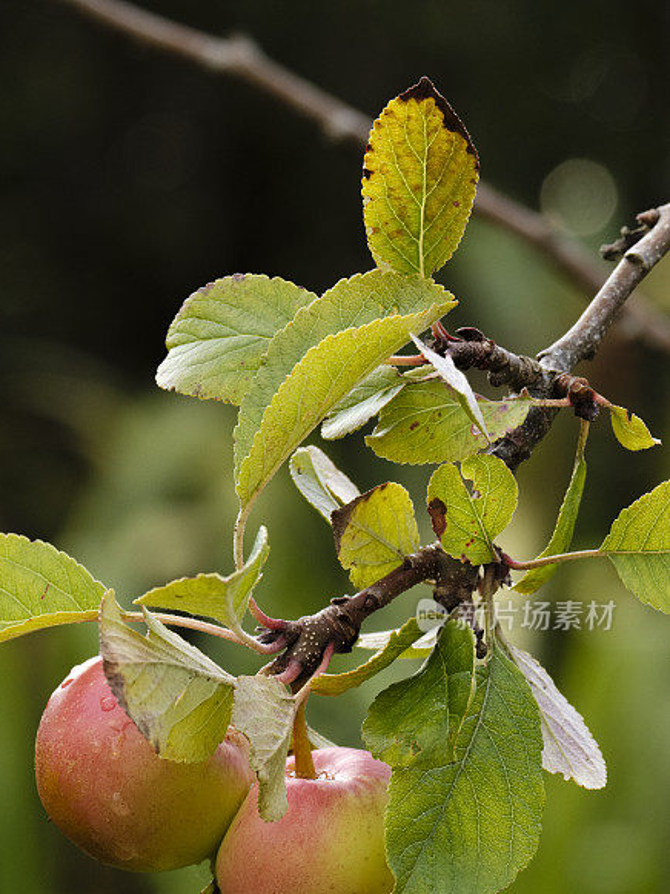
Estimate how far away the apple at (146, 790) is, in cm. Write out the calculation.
Opposite edges: (40, 718), (228, 828)
Real size ≈ 5.7 cm
Size in pixels = √((228 − 40)² + (828 − 718)²) = 218 px
Focal length ≈ 6090 px
Depth = focal length × real size ÷ size in pixels = 6090 × 5.7 ÷ 218 = 159.2 cm
